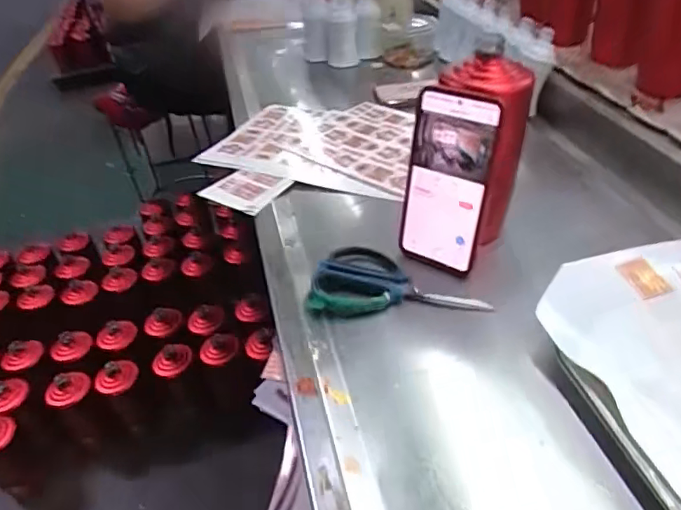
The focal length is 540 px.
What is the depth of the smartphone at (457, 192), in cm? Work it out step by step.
Edge pixels: (463, 92), (429, 264)
True size across the line of sight ≈ 16.3 cm
Size in the image = √((463 − 429)² + (264 − 92)²) = 175 px
Distance from the camera = focal length × true size / size in the image = 540 × 16.3 / 175 = 50.3 cm
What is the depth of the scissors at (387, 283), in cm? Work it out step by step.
Edge pixels: (310, 313), (489, 303)
True size across the line of sight ≈ 16.8 cm
Size in the image = √((489 − 310)² + (313 − 303)²) = 179 px
Distance from the camera = focal length × true size / size in the image = 540 × 16.8 / 179 = 50.7 cm
